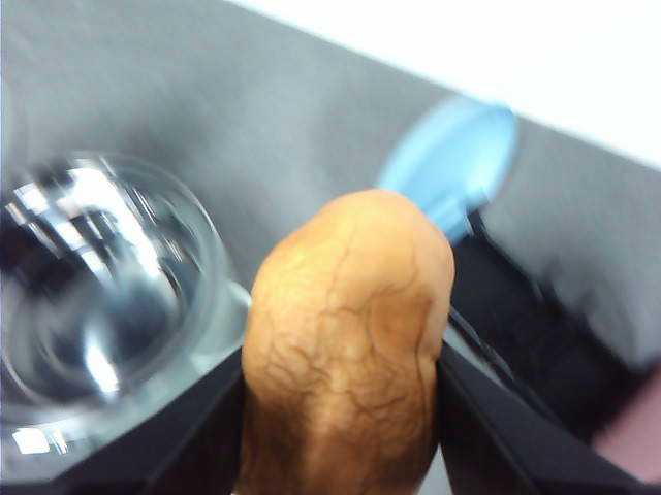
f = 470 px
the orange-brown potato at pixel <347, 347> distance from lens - 9.7 cm
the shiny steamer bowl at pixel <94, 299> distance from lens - 46.3 cm
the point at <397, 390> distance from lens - 9.7 cm
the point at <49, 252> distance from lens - 46.2 cm
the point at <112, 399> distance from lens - 34.1 cm
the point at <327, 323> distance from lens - 9.8 cm
